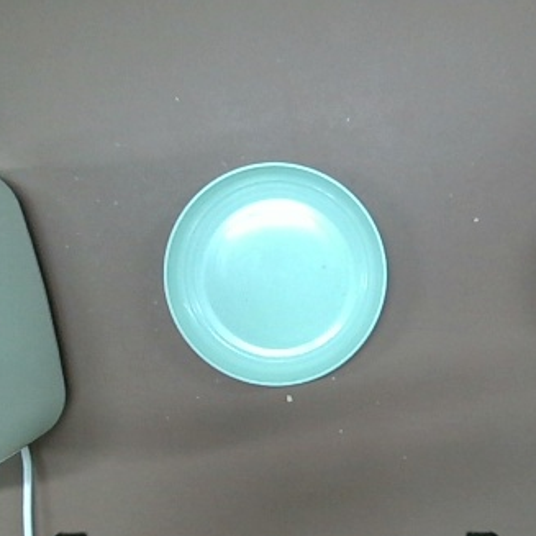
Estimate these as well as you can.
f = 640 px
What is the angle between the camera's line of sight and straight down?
5°
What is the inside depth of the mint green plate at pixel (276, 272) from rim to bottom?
1.5 cm
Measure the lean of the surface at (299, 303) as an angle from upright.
88°
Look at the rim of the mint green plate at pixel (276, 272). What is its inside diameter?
18.4 cm
